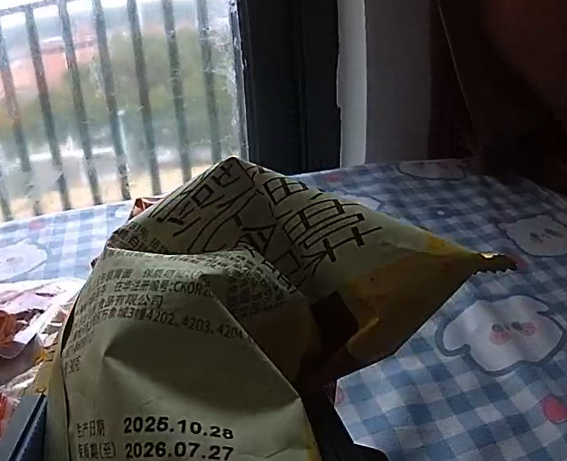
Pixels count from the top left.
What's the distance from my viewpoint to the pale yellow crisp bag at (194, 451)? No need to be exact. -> 7 centimeters
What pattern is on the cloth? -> It has a blue and white check with white cartoon animal faces.
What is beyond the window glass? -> A row of vertical bars is just beyond the window glass.
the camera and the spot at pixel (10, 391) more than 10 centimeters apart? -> yes
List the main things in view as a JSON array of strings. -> ["yellow printed bag", "checked cloth", "window", "vertical bars", "crumpled reddish and white packaging", "black gripper parts"]
